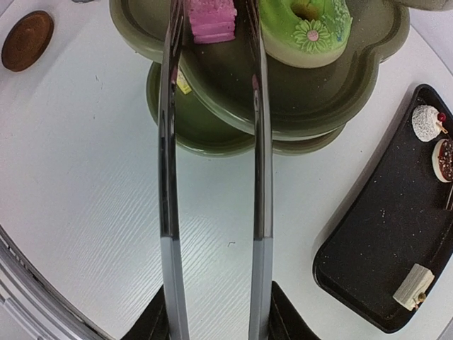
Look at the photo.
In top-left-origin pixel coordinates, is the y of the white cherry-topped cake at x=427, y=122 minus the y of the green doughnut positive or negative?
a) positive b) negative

a

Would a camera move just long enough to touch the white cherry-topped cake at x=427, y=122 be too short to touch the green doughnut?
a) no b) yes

a

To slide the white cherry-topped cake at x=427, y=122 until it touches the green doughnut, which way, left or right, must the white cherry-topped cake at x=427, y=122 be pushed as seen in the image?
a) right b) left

b

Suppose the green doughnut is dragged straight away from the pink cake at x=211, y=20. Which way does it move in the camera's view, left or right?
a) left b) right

b

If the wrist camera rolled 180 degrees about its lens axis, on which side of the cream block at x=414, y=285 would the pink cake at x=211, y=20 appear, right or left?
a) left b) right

b

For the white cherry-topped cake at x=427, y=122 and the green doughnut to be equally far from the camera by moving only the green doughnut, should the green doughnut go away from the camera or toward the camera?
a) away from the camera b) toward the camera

a

